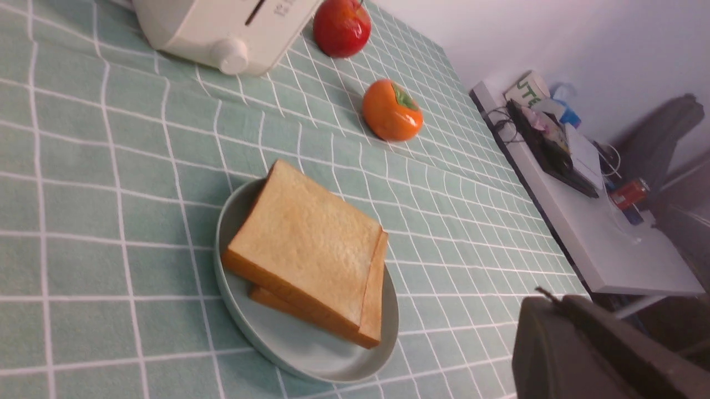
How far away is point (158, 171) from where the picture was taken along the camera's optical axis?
1.249ft

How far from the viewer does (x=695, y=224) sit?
1.707 metres

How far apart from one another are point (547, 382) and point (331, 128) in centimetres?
53.3

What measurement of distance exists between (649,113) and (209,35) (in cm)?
172.5

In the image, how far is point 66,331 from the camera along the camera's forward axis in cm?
27.6

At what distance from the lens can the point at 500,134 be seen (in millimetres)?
1276

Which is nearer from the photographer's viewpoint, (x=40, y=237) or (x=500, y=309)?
(x=40, y=237)

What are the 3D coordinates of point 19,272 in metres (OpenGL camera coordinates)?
(-0.185, -0.037, -0.275)

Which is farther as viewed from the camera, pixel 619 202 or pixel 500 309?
pixel 619 202

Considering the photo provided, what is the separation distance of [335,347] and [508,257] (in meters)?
0.438

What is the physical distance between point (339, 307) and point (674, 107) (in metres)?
1.727

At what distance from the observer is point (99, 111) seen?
14.78 inches

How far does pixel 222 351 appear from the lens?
1.102 feet

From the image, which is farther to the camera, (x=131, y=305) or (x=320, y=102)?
(x=320, y=102)

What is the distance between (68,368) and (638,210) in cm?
181.2

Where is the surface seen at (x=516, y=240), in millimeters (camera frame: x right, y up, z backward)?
(260, -57, -824)

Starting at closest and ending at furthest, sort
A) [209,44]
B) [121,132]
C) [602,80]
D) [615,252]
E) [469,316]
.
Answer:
[121,132]
[209,44]
[469,316]
[615,252]
[602,80]

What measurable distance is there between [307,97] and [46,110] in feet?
0.992

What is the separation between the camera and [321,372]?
15.00 inches

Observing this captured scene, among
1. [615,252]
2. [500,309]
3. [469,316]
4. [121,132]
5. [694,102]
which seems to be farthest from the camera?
[694,102]

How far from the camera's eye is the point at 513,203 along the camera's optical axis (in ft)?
3.009

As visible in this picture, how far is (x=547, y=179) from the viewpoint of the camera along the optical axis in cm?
118.1

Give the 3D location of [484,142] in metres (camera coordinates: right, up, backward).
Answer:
(0.252, 0.127, -0.998)
